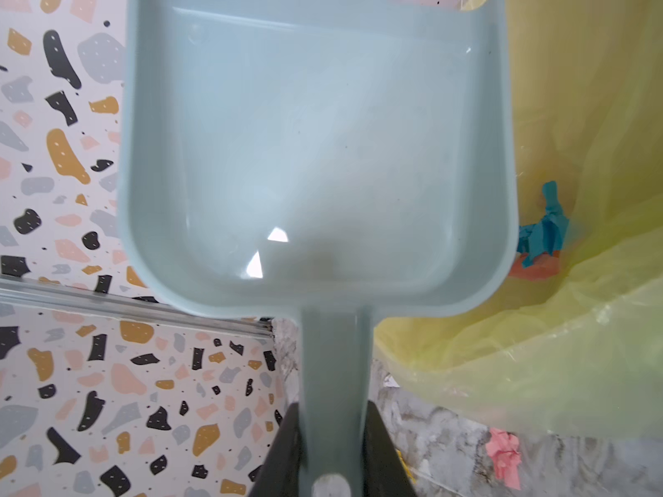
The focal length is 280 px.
Q: Which has more distance from the camera: the spot at pixel column 250, row 27 or the spot at pixel column 13, row 191?
A: spot at pixel column 13, row 191
Q: I need to know: is the spot at pixel column 331, row 22 over 8.4cm from the camera?
A: yes
Q: Depth estimate for the spot at pixel column 47, row 92, please. In cm, please. Roughly is fine.
A: 37
Q: What's the distance to the spot at pixel column 624, row 375 from the camera position, in cm? Roughly is fine.
A: 12
Q: What's the range from the camera to the spot at pixel column 161, row 200, in cm? Roughly is fine.
A: 9
Q: Give the depth of the spot at pixel column 237, row 191 relative to the camera. In cm, please. Roughly is fine.
A: 10
Q: The spot at pixel column 624, row 375 to the spot at pixel column 161, row 200, how far, in cm? Roughly is fine.
A: 19
Q: How far is it from the spot at pixel column 237, row 191 over to the spot at pixel column 47, row 92, in cm? Roughly is fine.
A: 46
